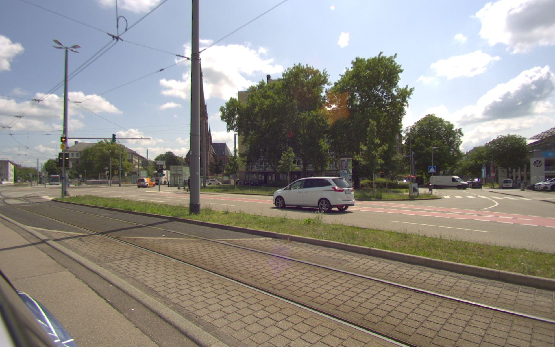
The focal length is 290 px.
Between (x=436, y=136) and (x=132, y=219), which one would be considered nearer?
(x=132, y=219)

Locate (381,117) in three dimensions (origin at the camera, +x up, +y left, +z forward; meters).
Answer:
(7.26, -14.57, 38.90)

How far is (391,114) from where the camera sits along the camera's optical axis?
128 ft

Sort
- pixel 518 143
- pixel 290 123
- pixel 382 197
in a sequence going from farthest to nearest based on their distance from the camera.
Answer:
pixel 518 143 → pixel 290 123 → pixel 382 197

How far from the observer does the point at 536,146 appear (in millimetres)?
71149

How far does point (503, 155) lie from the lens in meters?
59.4

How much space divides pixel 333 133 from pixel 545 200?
22.7 m

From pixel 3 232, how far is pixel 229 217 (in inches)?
274

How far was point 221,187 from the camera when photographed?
46667 millimetres

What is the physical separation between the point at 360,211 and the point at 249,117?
39.7 meters

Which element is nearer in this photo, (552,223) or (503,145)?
(552,223)

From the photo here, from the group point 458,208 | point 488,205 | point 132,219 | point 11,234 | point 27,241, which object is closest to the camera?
point 27,241

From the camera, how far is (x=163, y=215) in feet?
38.6

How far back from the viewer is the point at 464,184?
53670 mm

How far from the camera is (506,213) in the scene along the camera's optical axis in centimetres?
1431

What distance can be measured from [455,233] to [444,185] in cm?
5586

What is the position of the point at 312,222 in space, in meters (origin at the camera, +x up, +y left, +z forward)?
(-1.75, -1.44, 10.46)

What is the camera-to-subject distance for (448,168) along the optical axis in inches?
3083

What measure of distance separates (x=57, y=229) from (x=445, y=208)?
1841 centimetres

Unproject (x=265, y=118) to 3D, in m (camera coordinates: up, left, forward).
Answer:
(8.93, 1.38, 49.55)

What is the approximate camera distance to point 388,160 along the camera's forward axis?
35.9 m

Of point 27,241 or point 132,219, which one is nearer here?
point 27,241

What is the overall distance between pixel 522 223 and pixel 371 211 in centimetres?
602
